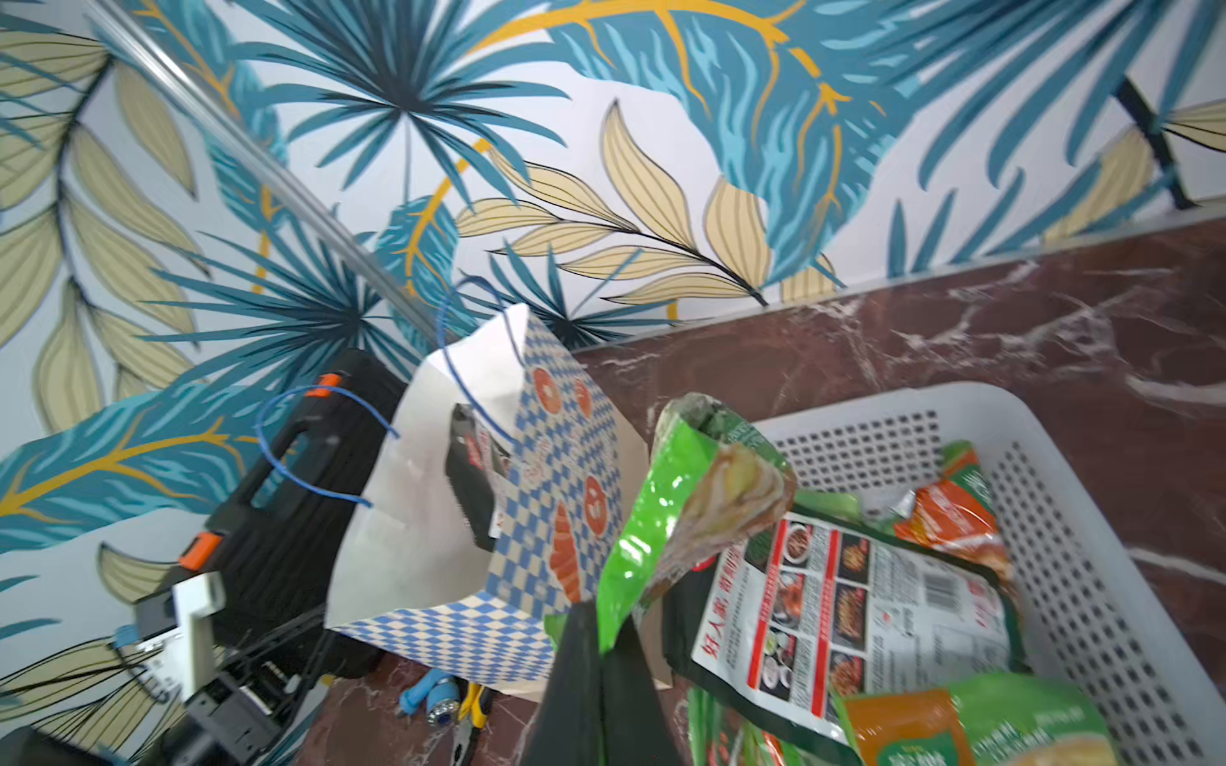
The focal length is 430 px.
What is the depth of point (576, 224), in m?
0.679
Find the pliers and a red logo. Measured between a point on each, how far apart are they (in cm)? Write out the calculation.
Pliers: at (474, 711), depth ≈ 49.8 cm
Red logo: at (546, 389), depth ≈ 39.3 cm
Difference in the image plane ≈ 36.4 cm
Depth difference = 49.8 - 39.3 = 10.5 cm
Distance = √(difference in the image plane² + depth difference²) = √(36.4² + 10.5²) = 37.9 cm
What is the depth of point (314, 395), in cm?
61.2
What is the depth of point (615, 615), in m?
0.076
